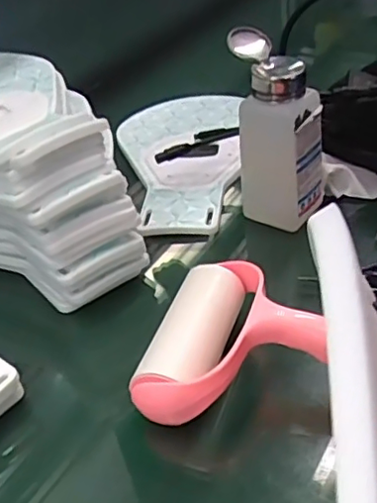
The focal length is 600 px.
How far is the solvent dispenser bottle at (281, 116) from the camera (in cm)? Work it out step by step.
Edge pixels: (261, 31), (279, 229)
Real size: about 15.8 cm
Size in pixels = sqrt((279 - 261)^2 + (229 - 31)^2) = 199 px
Depth = focal length * real size / size in pixels = 600 * 15.8 / 199 = 47.6 cm
